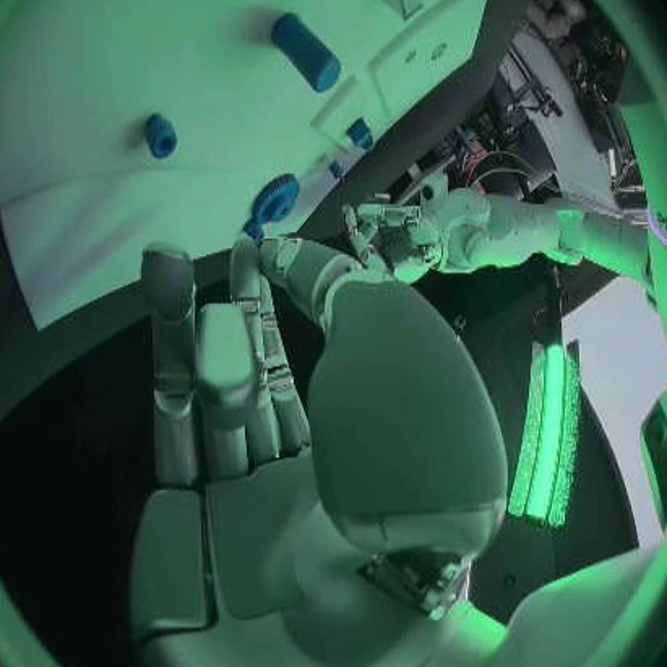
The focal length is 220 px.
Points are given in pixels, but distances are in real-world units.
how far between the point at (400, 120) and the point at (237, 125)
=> 28.3 cm
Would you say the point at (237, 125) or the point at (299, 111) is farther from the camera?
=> the point at (299, 111)
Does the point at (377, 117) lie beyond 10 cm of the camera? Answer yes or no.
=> yes
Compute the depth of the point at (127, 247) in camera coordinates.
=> 10.8 cm
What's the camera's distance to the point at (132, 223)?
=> 9.6 cm
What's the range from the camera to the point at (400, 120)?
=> 27.2 cm
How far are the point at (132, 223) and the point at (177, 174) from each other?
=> 4.0 cm
